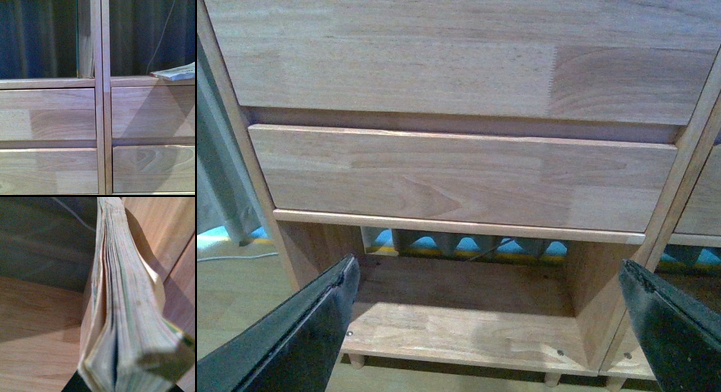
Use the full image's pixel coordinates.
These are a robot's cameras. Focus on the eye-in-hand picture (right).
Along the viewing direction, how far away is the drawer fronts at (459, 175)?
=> 43.0 cm
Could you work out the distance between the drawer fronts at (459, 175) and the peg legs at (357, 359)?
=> 55.3 cm
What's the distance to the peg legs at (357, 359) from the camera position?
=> 73.8 cm
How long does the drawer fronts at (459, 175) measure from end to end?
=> 53.8 cm
